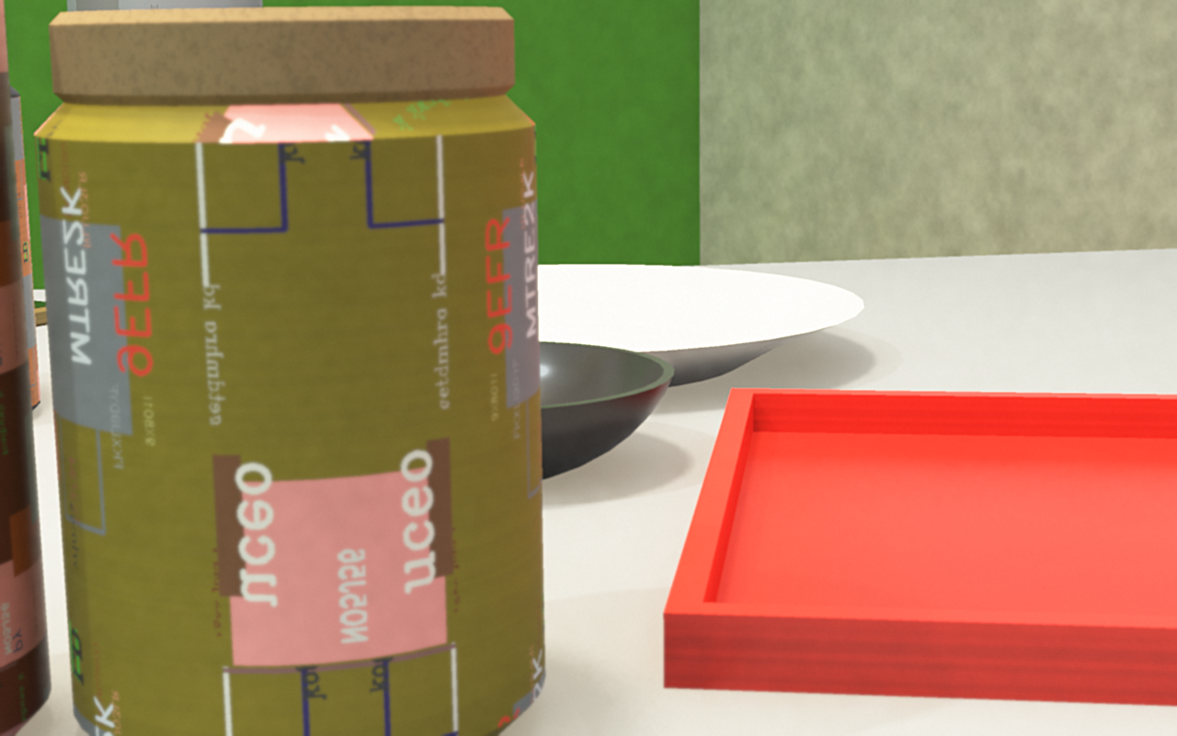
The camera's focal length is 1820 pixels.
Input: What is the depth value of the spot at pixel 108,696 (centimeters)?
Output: The depth is 30.4 centimetres.
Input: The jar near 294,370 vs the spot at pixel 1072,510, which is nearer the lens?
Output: Going with the jar near 294,370.
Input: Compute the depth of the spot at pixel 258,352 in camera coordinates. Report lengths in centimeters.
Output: Close to 28.2 centimetres.
